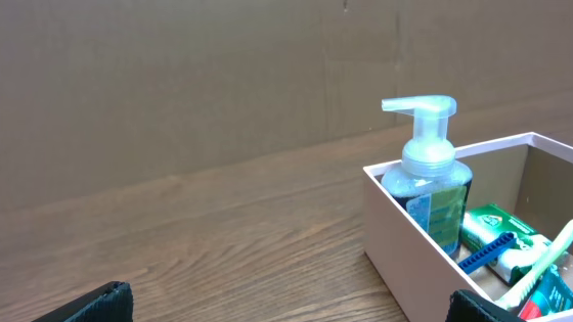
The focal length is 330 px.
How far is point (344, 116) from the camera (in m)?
0.641
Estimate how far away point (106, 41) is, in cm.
49.2
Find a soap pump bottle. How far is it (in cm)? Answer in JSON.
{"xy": [427, 182], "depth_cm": 27.8}
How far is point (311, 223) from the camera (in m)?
0.424
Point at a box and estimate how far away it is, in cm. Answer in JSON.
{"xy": [547, 182], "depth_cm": 33.0}
